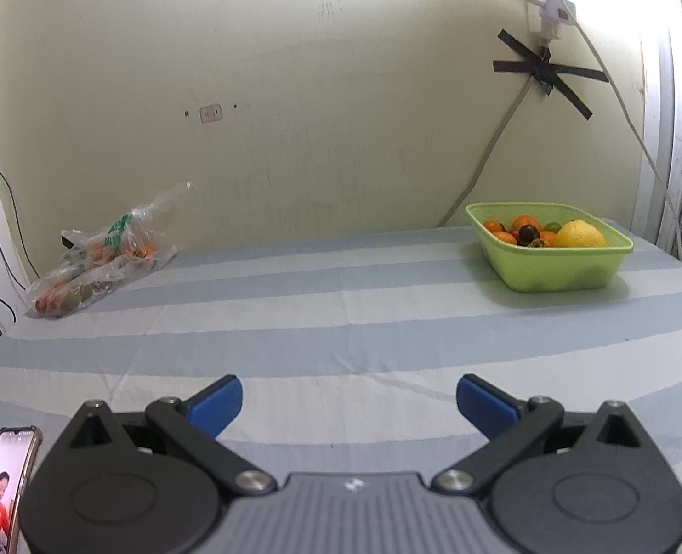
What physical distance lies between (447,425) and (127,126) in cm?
61.0

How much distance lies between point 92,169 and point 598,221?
2.625ft

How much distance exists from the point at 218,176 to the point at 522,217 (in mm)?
449

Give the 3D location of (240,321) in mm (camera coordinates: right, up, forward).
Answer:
(-104, -45, 340)

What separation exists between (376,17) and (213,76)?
0.252 metres

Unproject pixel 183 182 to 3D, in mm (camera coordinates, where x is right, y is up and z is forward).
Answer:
(-257, 157, 504)

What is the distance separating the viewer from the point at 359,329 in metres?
0.304

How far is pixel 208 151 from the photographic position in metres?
0.483

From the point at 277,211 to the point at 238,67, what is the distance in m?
0.240

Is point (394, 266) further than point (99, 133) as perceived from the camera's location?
No

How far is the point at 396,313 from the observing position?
0.319 metres

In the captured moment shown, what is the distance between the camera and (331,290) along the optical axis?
37.6 centimetres

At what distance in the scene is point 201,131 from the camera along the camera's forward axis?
46.8 cm

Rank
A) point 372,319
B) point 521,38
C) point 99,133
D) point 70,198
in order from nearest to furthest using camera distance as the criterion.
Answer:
point 372,319, point 521,38, point 99,133, point 70,198

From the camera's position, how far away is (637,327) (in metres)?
0.236

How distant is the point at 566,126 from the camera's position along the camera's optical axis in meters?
0.442

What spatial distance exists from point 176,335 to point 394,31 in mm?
485

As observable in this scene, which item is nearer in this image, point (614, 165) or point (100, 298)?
point (100, 298)

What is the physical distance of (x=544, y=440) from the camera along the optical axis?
7.0 cm

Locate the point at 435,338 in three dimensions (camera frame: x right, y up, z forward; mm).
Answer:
(79, -51, 278)

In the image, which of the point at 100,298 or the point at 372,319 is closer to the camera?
the point at 372,319

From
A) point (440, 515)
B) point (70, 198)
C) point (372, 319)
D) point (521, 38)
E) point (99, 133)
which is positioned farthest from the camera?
point (70, 198)

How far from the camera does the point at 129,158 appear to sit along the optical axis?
480 mm
